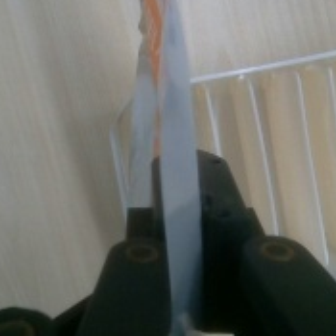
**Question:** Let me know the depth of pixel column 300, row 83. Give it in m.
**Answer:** 0.286

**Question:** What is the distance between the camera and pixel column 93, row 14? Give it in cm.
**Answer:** 30.6

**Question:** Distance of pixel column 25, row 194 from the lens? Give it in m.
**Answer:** 0.318

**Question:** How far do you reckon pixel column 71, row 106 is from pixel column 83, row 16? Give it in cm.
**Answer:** 6.8

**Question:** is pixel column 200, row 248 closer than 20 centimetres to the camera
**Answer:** yes

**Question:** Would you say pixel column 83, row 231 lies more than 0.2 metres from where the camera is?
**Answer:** yes

